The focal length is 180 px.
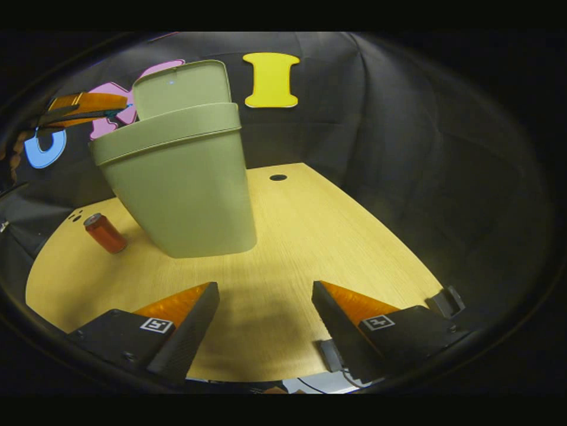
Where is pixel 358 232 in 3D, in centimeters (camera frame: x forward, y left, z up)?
(32.1, -14.5, -3.9)

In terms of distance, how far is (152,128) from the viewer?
127 millimetres

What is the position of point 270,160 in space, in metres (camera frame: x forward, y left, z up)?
(0.625, 0.044, 0.219)

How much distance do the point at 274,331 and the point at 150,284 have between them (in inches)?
8.44

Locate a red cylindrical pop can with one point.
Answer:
(104, 232)

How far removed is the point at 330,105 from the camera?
48.3 centimetres

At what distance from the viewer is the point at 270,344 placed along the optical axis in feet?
0.486

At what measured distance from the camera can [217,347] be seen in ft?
0.450

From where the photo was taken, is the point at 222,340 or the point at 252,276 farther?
the point at 252,276

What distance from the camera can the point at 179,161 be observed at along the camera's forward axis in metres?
0.162

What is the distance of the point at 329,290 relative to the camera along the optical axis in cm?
12.3

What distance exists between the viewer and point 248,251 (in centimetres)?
28.4

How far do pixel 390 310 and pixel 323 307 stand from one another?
0.053 m

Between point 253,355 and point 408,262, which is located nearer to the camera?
point 253,355

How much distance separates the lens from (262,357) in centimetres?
13.2

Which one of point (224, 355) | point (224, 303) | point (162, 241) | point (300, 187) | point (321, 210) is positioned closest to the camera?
point (224, 355)

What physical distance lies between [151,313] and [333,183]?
805 mm

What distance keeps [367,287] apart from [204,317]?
0.714 ft
